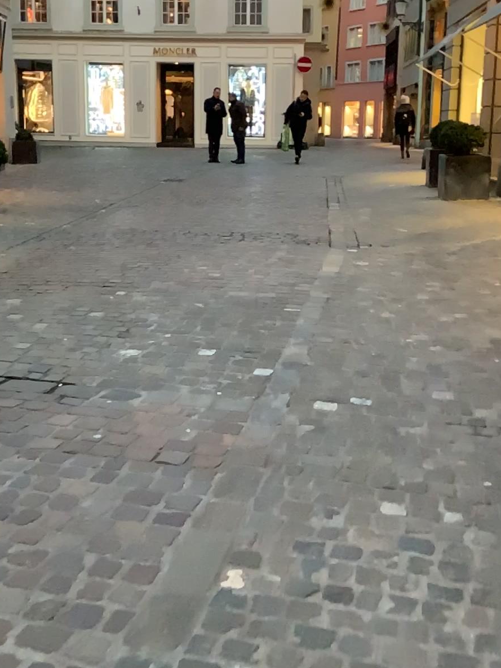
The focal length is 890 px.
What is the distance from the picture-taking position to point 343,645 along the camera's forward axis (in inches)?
83.9

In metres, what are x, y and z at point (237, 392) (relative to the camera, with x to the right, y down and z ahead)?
(-0.06, 0.25, 3.83)

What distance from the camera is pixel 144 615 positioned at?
7.29 feet

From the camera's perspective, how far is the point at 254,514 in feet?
9.07

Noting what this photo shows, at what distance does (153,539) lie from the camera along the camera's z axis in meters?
2.58

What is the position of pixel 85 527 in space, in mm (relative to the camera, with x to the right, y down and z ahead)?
(-478, 559, 2636)

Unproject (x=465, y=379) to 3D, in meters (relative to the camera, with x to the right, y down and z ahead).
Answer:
(0.99, 0.21, 4.13)

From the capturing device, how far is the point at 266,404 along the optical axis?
3.70 meters

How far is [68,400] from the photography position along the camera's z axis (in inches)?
143

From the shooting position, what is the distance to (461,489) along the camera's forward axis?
9.77ft

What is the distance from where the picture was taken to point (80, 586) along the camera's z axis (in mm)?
2336

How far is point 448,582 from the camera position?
2.41 meters
